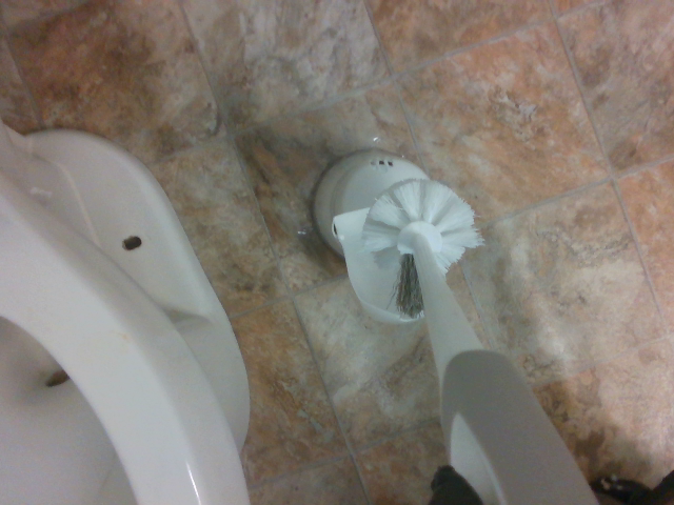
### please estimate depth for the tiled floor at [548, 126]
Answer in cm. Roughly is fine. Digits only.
73

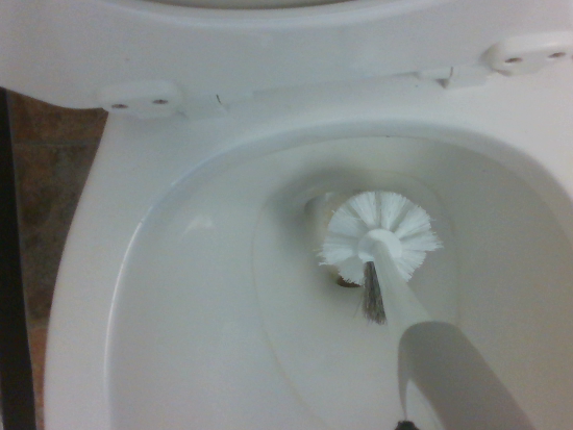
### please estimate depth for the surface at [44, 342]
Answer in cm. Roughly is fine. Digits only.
73

